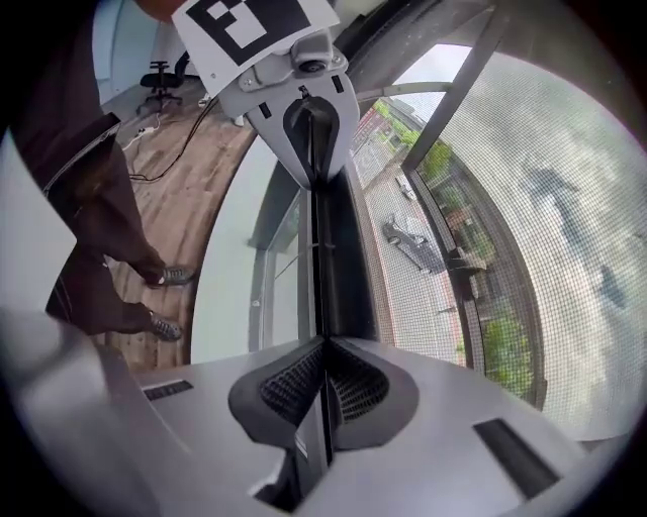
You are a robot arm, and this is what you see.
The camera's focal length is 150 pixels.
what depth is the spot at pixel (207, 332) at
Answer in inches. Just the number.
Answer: 25.9
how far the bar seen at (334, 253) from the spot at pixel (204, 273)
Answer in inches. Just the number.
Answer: 36.6
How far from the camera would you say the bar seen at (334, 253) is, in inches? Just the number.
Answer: 5.2
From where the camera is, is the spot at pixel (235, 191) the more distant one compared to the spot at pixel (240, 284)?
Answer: yes
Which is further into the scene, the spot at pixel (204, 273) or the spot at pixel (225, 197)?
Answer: spot at pixel (225, 197)
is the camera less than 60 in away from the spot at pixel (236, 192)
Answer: yes
